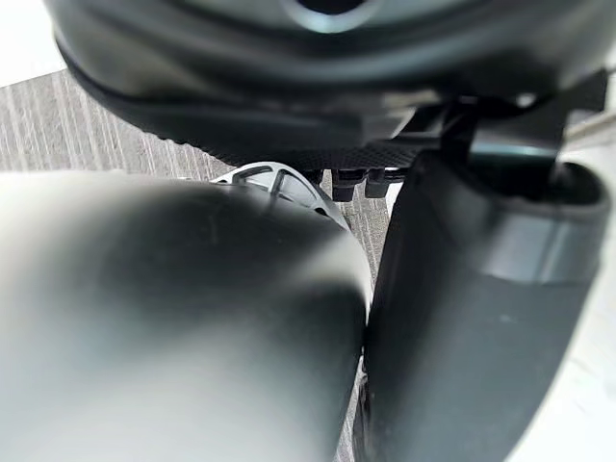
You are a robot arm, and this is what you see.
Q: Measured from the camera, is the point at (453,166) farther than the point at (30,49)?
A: No.
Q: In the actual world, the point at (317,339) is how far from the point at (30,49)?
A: Roughly 79.1cm.
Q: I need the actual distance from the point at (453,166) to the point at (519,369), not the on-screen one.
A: Roughly 3.5cm.
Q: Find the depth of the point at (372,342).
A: Roughly 6.9cm.
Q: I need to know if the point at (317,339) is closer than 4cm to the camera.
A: No.
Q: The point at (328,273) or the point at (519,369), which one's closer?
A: The point at (519,369).
